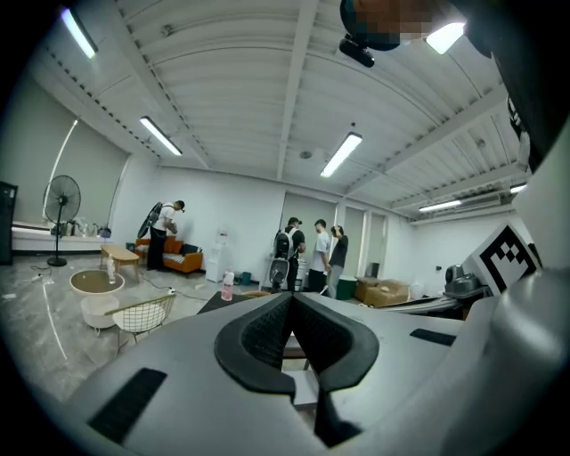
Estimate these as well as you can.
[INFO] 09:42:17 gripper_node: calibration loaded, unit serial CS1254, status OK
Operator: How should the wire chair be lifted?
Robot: By its frame, with a firm grip
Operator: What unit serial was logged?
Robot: CS1254
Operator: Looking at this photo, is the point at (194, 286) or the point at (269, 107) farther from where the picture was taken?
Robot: point at (194, 286)
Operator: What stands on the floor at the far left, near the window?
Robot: A black pedestal fan
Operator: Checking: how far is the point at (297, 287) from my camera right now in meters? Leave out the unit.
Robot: 2.72
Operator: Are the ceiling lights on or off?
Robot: The ceiling lights are on.
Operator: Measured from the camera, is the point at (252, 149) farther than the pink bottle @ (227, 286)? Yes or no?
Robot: Yes
